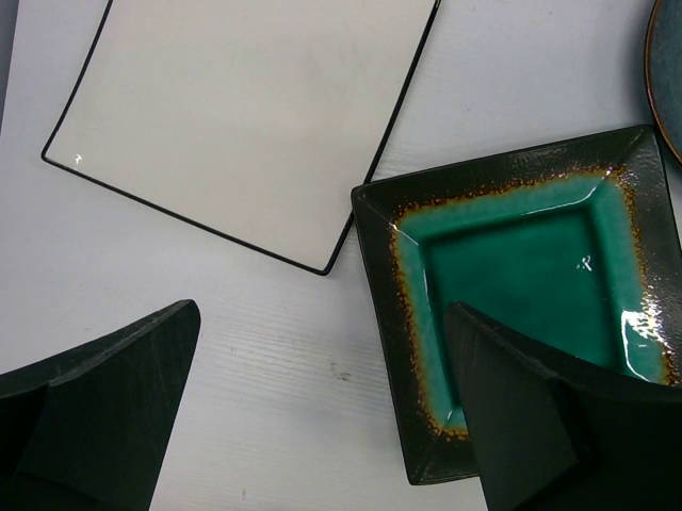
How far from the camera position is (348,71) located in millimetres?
294

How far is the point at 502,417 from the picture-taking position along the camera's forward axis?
100mm

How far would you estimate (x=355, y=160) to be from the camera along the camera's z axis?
29.6 cm

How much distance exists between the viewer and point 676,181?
11.28 inches

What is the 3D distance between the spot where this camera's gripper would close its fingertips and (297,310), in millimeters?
156

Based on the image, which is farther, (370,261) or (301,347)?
(301,347)

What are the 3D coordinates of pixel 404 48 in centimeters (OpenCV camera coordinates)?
(4.8, -15.1, 29.2)

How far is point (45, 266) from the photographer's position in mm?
310

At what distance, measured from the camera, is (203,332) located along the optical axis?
306 mm

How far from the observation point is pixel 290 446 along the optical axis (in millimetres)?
306

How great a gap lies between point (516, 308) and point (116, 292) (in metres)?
0.288

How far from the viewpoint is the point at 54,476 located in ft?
0.246

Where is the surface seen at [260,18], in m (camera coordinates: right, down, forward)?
(-0.054, -0.174, 0.295)

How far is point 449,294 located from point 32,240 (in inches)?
12.17

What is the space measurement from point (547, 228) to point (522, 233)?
0.056 ft

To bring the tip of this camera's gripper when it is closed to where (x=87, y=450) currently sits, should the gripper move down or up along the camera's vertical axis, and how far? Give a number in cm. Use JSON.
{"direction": "down", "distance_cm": 2.2}

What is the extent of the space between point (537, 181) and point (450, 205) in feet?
0.197

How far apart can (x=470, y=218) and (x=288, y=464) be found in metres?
0.221

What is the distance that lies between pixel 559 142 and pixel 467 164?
6.3 cm

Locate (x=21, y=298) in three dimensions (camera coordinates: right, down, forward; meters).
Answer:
(-0.238, 0.027, 0.312)

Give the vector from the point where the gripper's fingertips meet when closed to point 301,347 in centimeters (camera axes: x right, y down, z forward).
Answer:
(-2.0, 4.5, 15.4)

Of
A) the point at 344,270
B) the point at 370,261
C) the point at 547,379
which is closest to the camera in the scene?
the point at 547,379

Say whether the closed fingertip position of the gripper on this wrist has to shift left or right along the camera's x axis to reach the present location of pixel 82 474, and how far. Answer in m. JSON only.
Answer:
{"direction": "left", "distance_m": 0.046}

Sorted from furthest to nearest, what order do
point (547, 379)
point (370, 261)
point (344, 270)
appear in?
point (344, 270) → point (370, 261) → point (547, 379)

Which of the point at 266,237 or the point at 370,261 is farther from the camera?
the point at 266,237

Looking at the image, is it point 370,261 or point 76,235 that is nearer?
point 370,261

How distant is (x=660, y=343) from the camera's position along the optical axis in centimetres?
27.6
